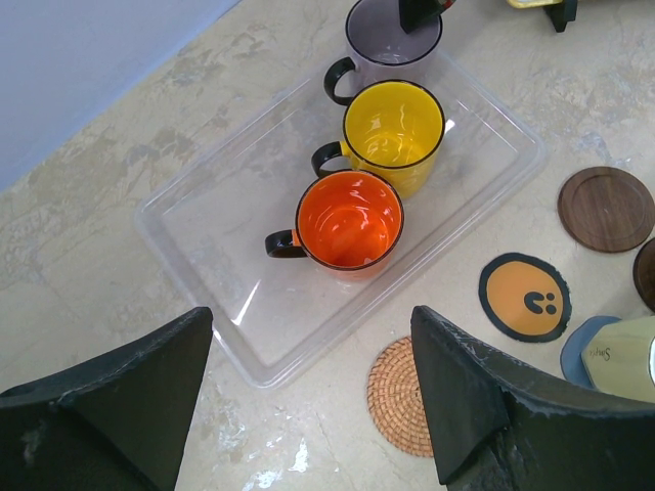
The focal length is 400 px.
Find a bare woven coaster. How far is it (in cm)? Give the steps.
Location: (396, 409)
Opposite edges: (384, 349), (404, 451)
Span in pixels = √((404 - 384)² + (451 - 349)²) = 104 px
True span ≈ 9.2 cm
Depth = focal length × true span / span in pixels = 400 × 9.2 / 104 = 35.4 cm
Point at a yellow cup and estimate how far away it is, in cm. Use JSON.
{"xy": [394, 125], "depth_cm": 40.5}
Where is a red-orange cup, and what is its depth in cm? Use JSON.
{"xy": [349, 214], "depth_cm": 39.6}
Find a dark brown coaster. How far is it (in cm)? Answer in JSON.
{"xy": [606, 207], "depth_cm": 39.2}
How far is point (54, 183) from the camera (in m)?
0.463
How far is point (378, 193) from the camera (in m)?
0.352
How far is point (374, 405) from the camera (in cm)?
37.3
